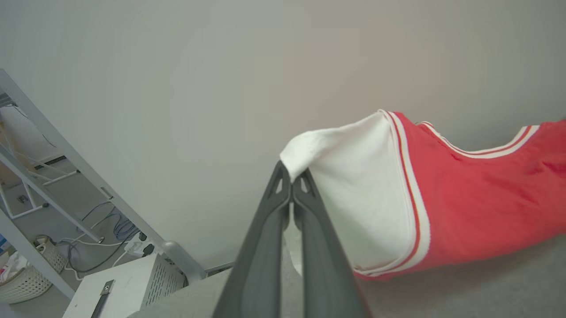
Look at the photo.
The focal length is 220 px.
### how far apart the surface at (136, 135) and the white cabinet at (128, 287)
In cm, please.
45.2cm

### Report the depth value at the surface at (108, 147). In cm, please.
38.5cm

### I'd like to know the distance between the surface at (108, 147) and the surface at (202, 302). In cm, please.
31.5cm

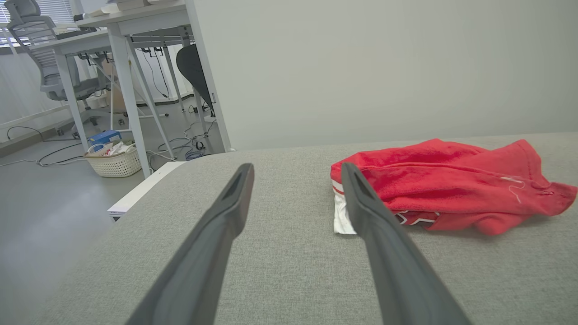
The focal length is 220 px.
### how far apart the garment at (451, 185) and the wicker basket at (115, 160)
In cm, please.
147.7cm

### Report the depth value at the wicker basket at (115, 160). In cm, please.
118.5cm

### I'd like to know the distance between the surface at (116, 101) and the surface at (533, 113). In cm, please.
288.3cm

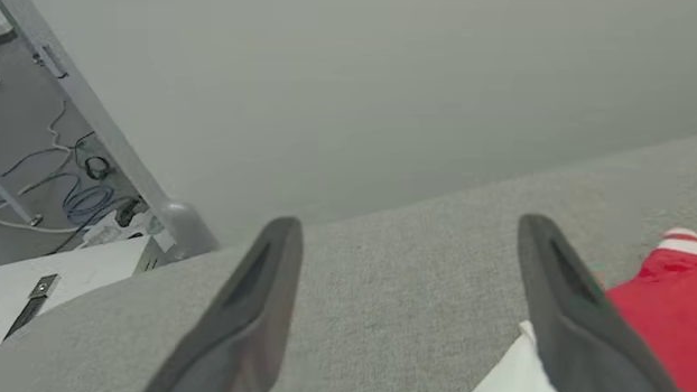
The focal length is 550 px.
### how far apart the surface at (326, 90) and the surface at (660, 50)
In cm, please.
31.1cm

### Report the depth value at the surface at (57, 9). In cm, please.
50.9cm

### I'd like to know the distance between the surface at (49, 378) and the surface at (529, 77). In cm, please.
44.5cm

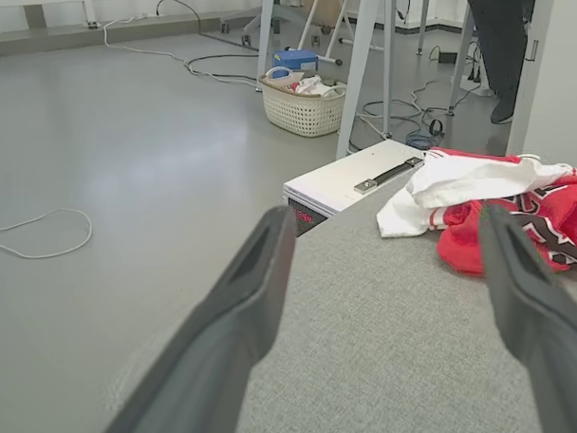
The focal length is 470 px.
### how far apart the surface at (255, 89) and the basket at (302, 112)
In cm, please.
64.2cm

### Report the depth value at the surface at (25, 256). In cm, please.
105.3cm

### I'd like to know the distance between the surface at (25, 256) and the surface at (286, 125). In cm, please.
80.7cm

